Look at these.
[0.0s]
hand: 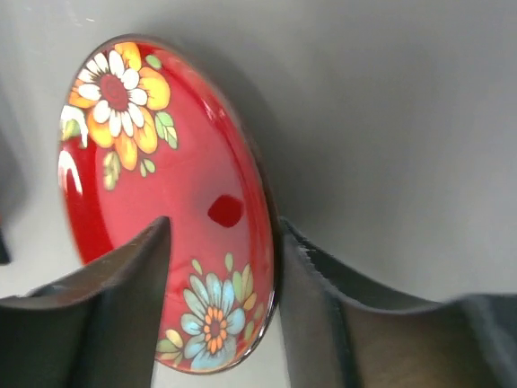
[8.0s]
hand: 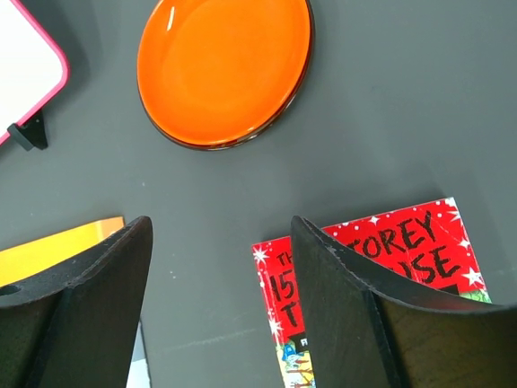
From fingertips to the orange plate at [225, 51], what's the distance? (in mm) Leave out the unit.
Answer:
178
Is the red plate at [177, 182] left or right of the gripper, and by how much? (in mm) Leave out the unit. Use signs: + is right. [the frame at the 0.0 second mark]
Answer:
-20
